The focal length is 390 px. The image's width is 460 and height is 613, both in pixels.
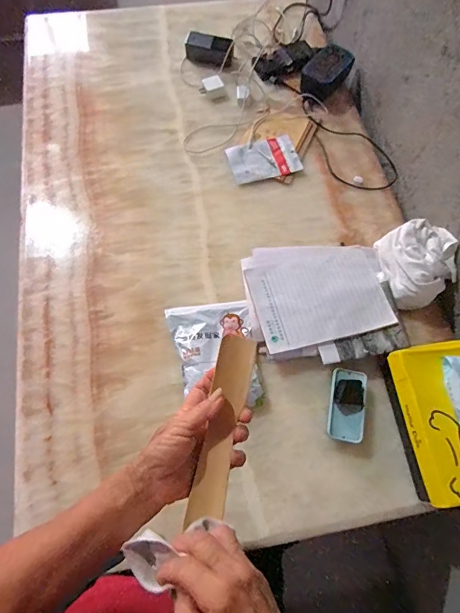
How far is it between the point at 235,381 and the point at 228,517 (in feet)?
1.20

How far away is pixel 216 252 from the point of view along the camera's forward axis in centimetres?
86.1

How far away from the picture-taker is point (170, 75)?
1.09 metres

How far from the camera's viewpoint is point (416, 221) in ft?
2.66

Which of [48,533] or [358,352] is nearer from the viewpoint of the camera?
[48,533]

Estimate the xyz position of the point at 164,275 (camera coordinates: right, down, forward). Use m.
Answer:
(-0.140, -0.066, 0.843)

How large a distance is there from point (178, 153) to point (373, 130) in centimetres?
50.4

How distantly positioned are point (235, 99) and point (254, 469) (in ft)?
2.95

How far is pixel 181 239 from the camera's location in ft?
2.86

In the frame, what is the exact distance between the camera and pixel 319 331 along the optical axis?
0.75 meters

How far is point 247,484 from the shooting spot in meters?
0.68

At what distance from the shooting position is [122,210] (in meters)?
0.90

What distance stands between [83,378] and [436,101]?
87.9 centimetres

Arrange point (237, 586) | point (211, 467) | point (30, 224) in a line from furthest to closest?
point (30, 224) → point (211, 467) → point (237, 586)

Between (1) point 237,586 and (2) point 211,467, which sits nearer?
(1) point 237,586

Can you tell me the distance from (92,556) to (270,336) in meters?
0.49

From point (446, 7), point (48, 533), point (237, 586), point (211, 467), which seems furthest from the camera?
point (446, 7)

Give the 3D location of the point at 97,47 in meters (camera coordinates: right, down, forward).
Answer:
(-0.376, -0.735, 1.113)

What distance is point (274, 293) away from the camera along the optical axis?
0.79 m

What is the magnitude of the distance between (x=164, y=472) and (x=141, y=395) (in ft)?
1.30

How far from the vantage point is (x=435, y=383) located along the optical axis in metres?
0.67

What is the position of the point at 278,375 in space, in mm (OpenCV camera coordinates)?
(94, 134, 758)

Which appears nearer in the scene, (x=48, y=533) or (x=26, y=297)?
(x=48, y=533)
